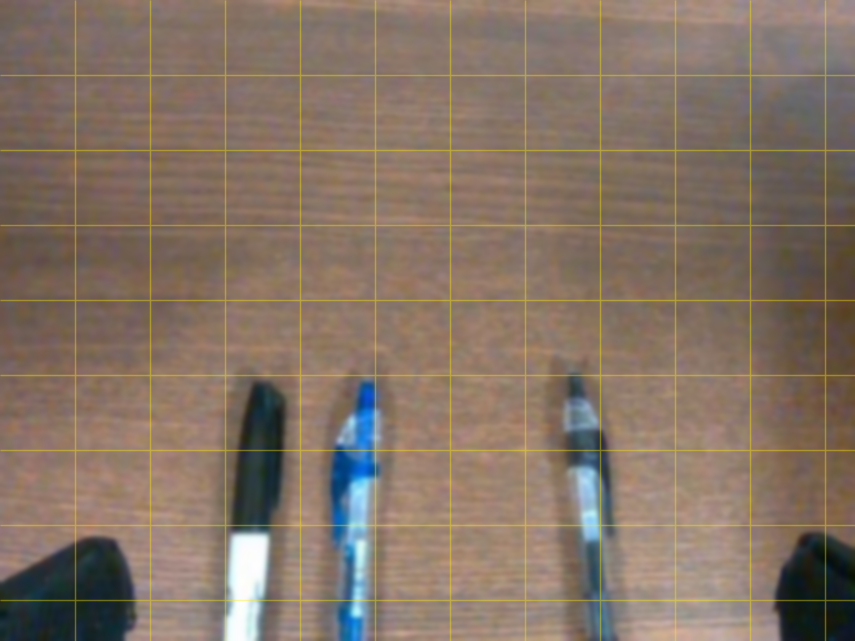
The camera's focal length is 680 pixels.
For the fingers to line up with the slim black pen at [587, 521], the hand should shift four centimetres to the right.
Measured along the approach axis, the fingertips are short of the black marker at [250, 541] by nine centimetres.
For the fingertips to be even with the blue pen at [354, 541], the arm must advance ten centimetres.
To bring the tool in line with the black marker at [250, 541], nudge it left.
